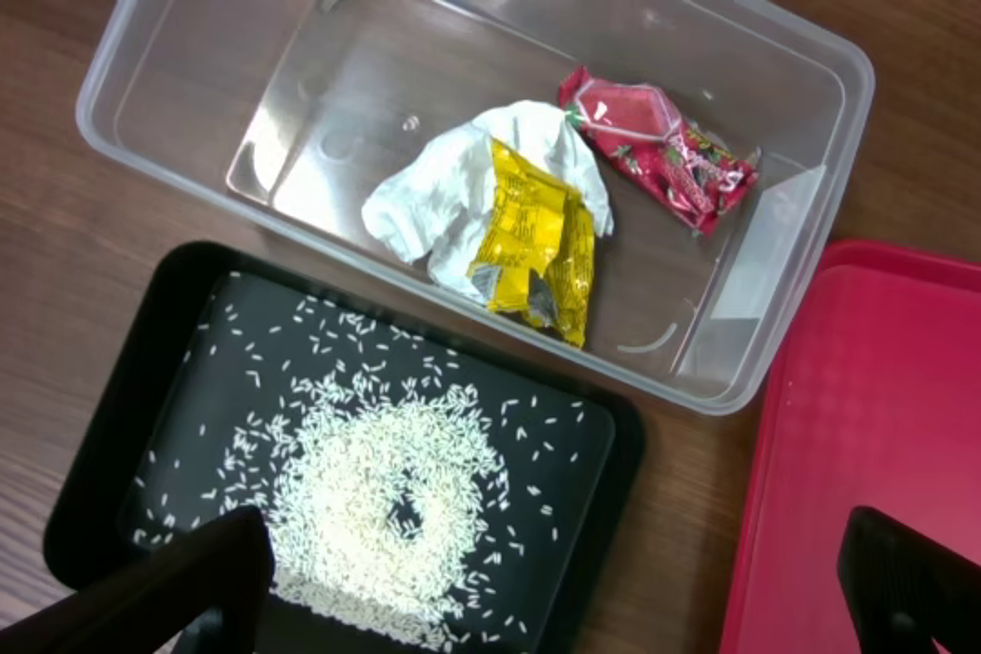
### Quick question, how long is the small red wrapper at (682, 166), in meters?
0.120 m.

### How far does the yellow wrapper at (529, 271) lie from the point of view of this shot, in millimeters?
312 mm.

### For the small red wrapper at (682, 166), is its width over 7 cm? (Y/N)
N.

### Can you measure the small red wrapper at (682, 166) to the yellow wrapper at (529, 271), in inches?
4.2 in.

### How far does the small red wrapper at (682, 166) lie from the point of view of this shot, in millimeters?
334 mm.

